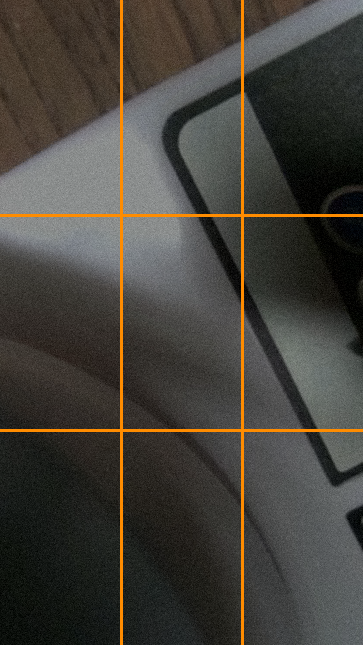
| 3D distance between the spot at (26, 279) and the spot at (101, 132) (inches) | 1 |
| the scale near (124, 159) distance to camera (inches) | 4 |
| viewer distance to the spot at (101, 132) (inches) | 4 |
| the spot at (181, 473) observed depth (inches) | 4 |
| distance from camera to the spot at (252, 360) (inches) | 4 |
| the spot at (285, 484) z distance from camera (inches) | 4 |
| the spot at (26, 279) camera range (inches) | 4 |
